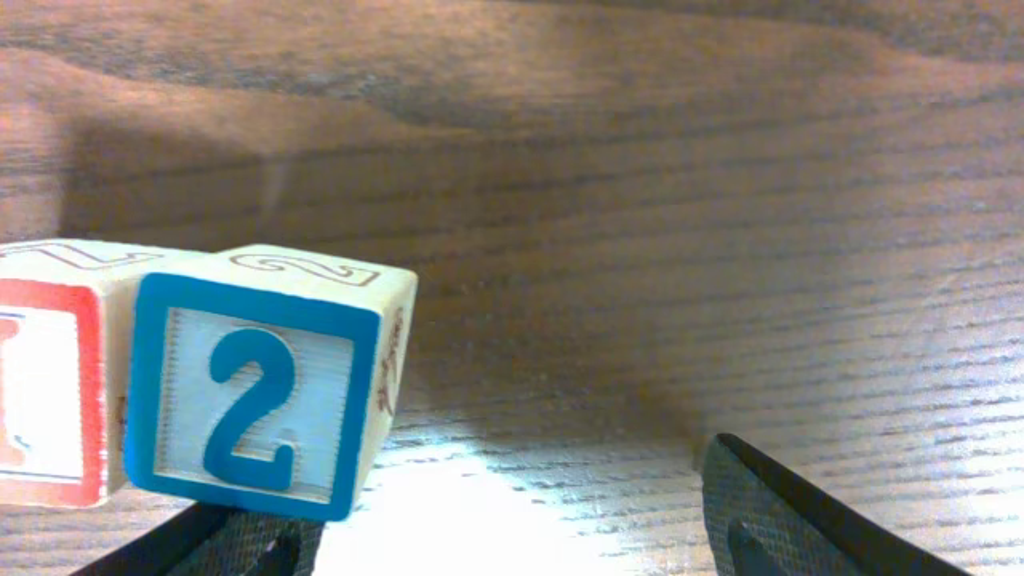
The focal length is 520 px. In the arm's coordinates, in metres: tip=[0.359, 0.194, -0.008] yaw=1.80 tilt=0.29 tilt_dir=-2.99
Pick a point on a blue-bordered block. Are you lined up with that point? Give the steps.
Blue-bordered block: pixel (268, 346)
Where the gripper would land: (505, 465)
Error right in the picture: about -0.029 m
Error up in the picture: about 0.031 m
Picture right, in the arm's axes = (cos(yaw), sin(yaw)) = (cos(1.80), sin(1.80)) = (-0.227, 0.974)
Picture up, in the arm's axes = (-sin(yaw), cos(yaw)) = (-0.974, -0.227)
Move = error right * picture right + error up * picture up = -0.029 * (-0.227, 0.974) + 0.031 * (-0.974, -0.227) = (-0.024, -0.035) m
New position = tip + move = (0.359, 0.194) + (-0.024, -0.035) = (0.335, 0.159) m
Length of the move = sqrt((-0.024)^2 + (-0.035)^2) = 0.042 m
Lined up (within 0.02 m)? 0.042 >= 0.02, so no
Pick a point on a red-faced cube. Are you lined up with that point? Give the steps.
Red-faced cube: pixel (69, 279)
Where the gripper would land: (505, 465)
Error right in the picture: about -0.052 m
Error up in the picture: about 0.040 m
Picture right, in the arm's axes = (cos(yaw), sin(yaw)) = (cos(1.80), sin(1.80)) = (-0.227, 0.974)
Picture up, in the arm's axes = (-sin(yaw), cos(yaw)) = (-0.974, -0.227)
Move = error right * picture right + error up * picture up = -0.052 * (-0.227, 0.974) + 0.040 * (-0.974, -0.227) = (-0.027, -0.060) m
New position = tip + move = (0.359, 0.194) + (-0.027, -0.060) = (0.332, 0.134) m
Length of the move = sqrt((-0.027)^2 + (-0.060)^2) = 0.066 m
Lined up (within 0.02 m)? 0.066 >= 0.02, so no
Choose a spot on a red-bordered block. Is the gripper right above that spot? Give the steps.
Red-bordered block: pixel (52, 327)
Where the gripper would land: (505, 465)
Error right in the picture: about -0.055 m
Error up in the picture: about 0.034 m
Picture right, in the arm's axes = (cos(yaw), sin(yaw)) = (cos(1.80), sin(1.80)) = (-0.227, 0.974)
Picture up, in the arm's axes = (-sin(yaw), cos(yaw)) = (-0.974, -0.227)
Move = error right * picture right + error up * picture up = -0.055 * (-0.227, 0.974) + 0.034 * (-0.974, -0.227) = (-0.021, -0.061) m
New position = tip + move = (0.359, 0.194) + (-0.021, -0.061) = (0.338, 0.133) m
Length of the move = sqrt((-0.021)^2 + (-0.061)^2) = 0.065 m
Lined up (within 0.02 m)? 0.065 >= 0.02, so no
